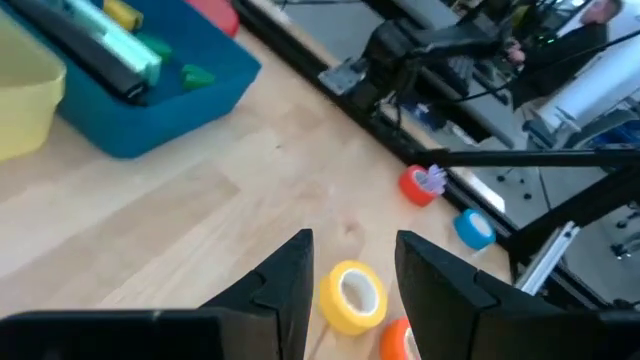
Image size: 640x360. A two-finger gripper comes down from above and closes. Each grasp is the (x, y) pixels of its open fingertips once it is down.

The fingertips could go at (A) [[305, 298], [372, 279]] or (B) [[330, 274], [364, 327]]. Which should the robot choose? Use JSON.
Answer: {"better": "A", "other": "too_narrow"}

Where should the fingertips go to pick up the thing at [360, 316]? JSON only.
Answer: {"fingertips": [[322, 262], [373, 341]]}

